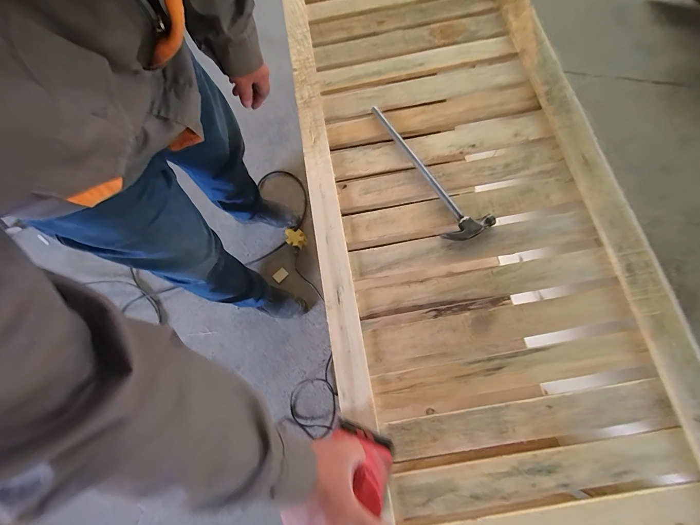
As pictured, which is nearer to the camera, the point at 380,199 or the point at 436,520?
the point at 436,520

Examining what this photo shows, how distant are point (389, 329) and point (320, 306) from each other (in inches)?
22.42

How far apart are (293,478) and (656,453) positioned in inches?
23.41

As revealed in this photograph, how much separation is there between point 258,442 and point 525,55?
96.1cm

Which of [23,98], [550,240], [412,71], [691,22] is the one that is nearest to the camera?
[23,98]

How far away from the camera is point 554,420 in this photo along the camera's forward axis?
50.5 centimetres

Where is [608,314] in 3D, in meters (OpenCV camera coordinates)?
(0.482, 0.096, 0.554)

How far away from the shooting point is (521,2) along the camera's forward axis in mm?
756

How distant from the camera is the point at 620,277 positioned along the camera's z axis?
1.877 feet

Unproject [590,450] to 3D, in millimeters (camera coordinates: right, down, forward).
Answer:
(396, 310, 490)

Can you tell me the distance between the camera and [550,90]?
0.678 meters

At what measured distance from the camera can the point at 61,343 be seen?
0.645 ft

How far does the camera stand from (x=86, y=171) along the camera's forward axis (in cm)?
20.0

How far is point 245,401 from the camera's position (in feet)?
1.095

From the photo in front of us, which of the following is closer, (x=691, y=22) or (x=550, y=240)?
(x=550, y=240)

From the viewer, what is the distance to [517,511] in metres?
0.469

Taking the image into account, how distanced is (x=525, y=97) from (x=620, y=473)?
761mm

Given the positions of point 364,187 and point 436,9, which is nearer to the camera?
point 364,187

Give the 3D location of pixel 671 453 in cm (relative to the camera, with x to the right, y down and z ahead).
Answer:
(52.8, 31.4, 48.8)

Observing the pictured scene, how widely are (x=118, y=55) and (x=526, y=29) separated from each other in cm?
89.9

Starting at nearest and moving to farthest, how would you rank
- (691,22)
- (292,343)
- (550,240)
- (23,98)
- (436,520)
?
1. (23,98)
2. (436,520)
3. (550,240)
4. (292,343)
5. (691,22)

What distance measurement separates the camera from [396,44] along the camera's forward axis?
755mm

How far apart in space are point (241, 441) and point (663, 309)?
28.47 inches
